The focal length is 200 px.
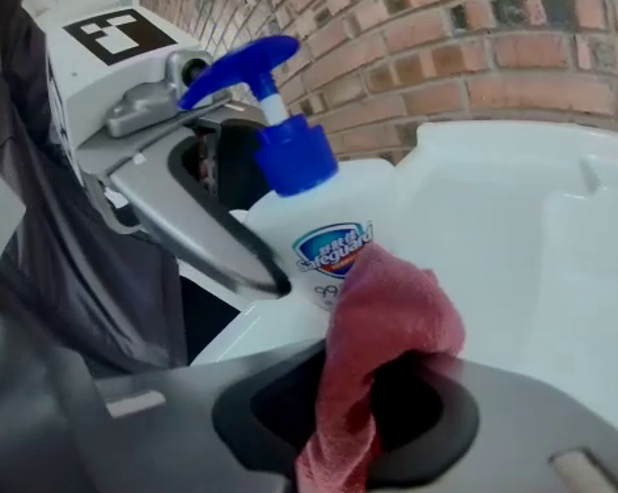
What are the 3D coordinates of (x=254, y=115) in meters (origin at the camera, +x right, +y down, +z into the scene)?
(-0.039, -0.085, 0.118)

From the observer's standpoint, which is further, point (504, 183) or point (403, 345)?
point (504, 183)

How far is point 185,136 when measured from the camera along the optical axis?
0.09m

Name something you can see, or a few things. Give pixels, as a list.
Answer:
- cloth [376,334]
- soap dispenser [320,242]

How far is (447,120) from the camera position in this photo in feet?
0.88

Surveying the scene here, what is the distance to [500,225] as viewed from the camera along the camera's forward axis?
14.4 cm

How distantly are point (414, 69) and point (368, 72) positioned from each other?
0.10 meters

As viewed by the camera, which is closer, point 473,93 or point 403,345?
point 403,345

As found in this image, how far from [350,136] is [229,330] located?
50.0 cm

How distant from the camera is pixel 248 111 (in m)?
0.12

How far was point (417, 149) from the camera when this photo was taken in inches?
11.73

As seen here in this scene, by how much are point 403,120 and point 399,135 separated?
0.114 ft

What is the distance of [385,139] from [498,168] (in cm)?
26.2

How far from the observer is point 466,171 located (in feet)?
0.73

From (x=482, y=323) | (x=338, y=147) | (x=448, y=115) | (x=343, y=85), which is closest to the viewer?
(x=482, y=323)

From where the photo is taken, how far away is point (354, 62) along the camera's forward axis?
1.026ft

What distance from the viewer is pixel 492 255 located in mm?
131

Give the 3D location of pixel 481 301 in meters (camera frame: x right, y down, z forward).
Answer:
(0.130, 0.044, 0.114)
